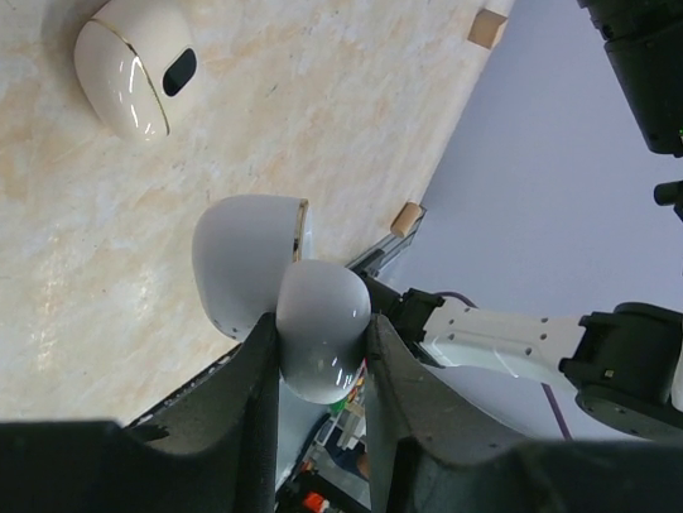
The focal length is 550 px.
### whats closer to the camera the point at (174, 320) or the point at (649, 211)
Return JSON.
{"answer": "point at (174, 320)"}

### whats closer to the camera the point at (546, 413) or the point at (184, 284)
Return JSON.
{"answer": "point at (184, 284)"}

### whats closer to the camera the point at (460, 187) or the point at (0, 388)
Return JSON.
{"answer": "point at (0, 388)"}

### What is the depth value of the point at (561, 426)? [inches] Return JSON.
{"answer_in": 35.4}

### Please give distance of the point at (546, 413) from the point at (561, 426). [inches] Return JSON.
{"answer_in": 1.5}

